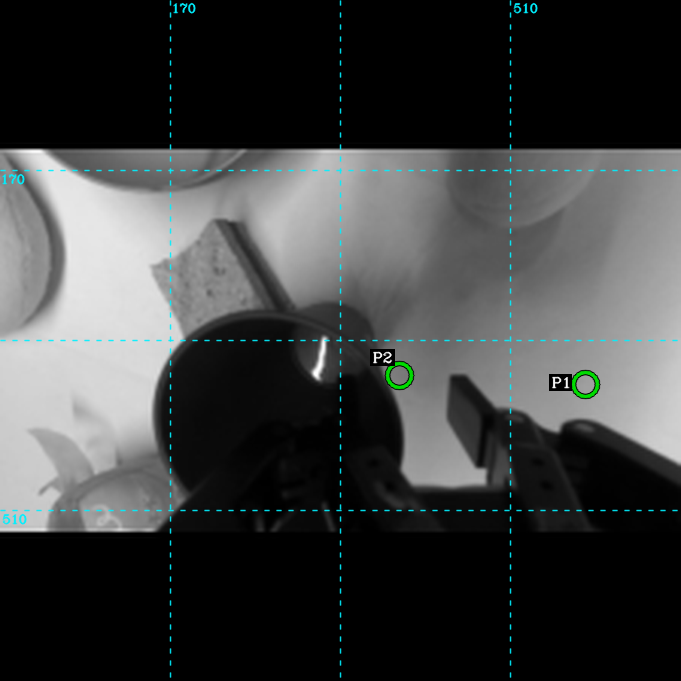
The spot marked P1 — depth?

9.2 in

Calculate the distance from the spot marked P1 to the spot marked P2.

4.6 in

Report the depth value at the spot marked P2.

9.9 in

